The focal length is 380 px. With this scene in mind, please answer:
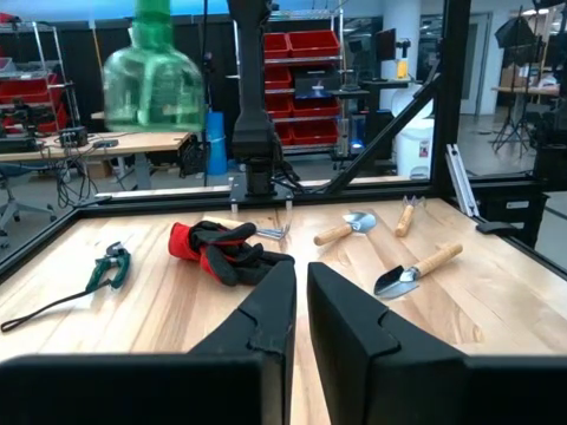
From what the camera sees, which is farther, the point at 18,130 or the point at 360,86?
the point at 360,86

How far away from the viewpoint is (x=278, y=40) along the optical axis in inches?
178.07

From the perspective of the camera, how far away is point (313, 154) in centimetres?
480.0

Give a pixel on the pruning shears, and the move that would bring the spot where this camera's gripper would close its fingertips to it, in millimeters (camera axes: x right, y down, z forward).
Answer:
(102,272), offset (-250, 60, 393)

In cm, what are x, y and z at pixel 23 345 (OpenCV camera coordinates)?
(-26.9, 13.7, 37.8)

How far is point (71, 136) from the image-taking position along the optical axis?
203.2cm

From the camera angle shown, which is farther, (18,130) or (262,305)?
(18,130)

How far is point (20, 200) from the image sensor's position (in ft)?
11.209

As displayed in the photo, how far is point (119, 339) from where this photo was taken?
1.258ft

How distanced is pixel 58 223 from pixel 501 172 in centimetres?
91.2

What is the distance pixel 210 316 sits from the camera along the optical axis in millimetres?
417

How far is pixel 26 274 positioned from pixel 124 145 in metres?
1.632

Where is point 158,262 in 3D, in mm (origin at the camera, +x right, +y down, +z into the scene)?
(-181, 73, 547)

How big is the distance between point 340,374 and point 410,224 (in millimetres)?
612

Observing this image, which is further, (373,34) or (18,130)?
(373,34)

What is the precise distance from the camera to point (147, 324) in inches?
16.07

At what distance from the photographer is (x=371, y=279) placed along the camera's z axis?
0.488m

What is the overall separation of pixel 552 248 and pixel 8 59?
5.464 metres
